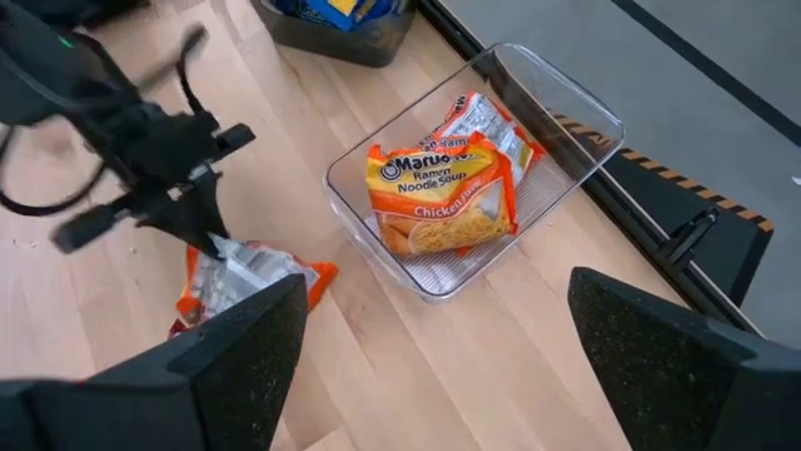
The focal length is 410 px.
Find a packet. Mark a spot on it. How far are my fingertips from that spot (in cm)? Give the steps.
Where the fingertips would meet: pixel (440, 294), depth: about 10.9 cm
Packet: pixel (443, 189), depth: about 36.6 cm
Ahead = object depth - fingertip depth = 36.6 - 10.9 = 25.7 cm
Right of the fingertips: about 2.8 cm
Down from the fingertips: about -5.0 cm
Straight-line distance = sqrt(ahead^2 + right^2 + down^2) = sqrt(25.7^2 + 2.8^2 + (-5.0)^2) = 26.3 cm
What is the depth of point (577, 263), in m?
0.414
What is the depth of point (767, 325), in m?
1.157
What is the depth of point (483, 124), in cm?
40.3
